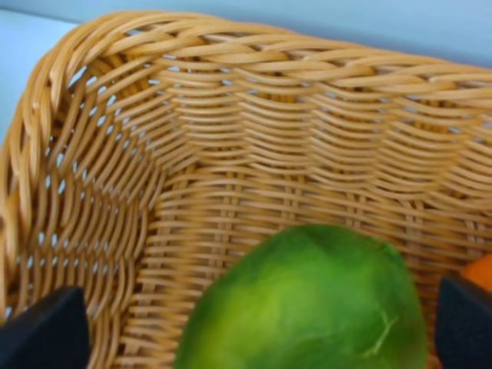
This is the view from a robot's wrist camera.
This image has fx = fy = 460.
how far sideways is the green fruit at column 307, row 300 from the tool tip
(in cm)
That's 1.2 cm to the right.

